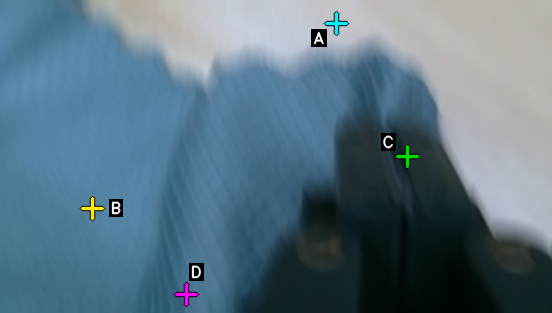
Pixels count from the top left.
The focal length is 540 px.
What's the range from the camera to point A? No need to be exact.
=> about 6 inches
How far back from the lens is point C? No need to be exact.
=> about 3 inches
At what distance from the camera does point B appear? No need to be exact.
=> about 4 inches
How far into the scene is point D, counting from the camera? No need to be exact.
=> about 4 inches
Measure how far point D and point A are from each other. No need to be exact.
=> about 3 inches
